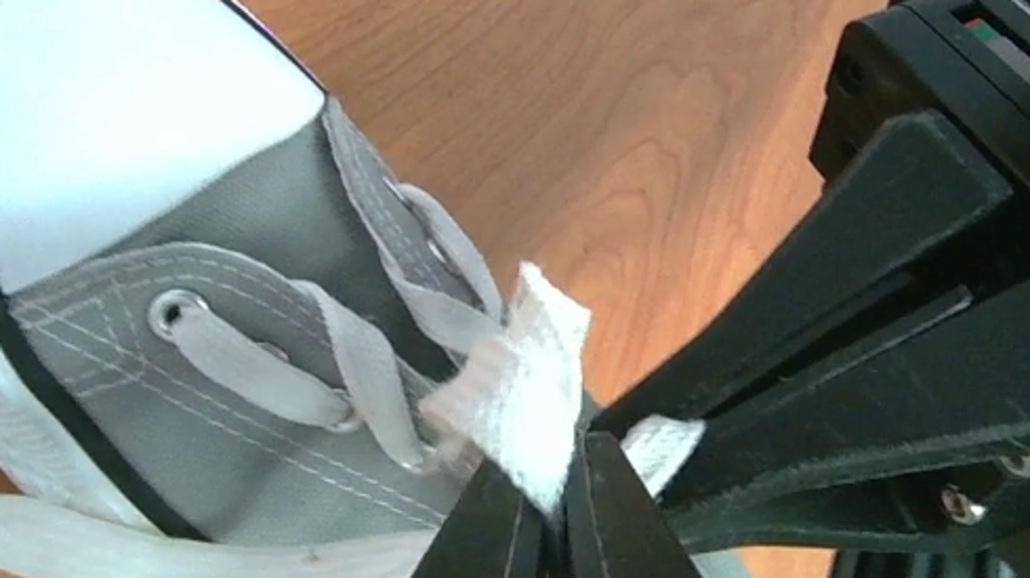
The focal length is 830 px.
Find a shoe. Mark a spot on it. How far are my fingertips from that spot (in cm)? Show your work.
Where the fingertips would meet: pixel (557, 483), depth: about 9.5 cm
Shoe: pixel (188, 310), depth: about 13.5 cm
Ahead = object depth - fingertip depth = 13.5 - 9.5 = 4.0 cm
Right of the fingertips: about -6.0 cm
Down from the fingertips: about -1.4 cm
Total distance = sqrt(ahead^2 + right^2 + down^2) = sqrt(4.0^2 + (-6.0)^2 + (-1.4)^2) = 7.3 cm
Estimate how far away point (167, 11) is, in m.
0.151
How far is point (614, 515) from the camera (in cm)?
7.1
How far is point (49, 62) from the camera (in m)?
0.137
